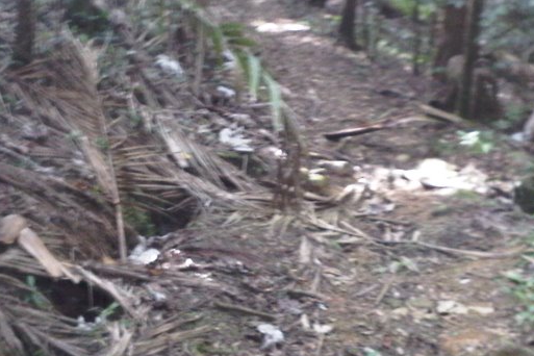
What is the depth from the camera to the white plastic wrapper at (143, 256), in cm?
535.9
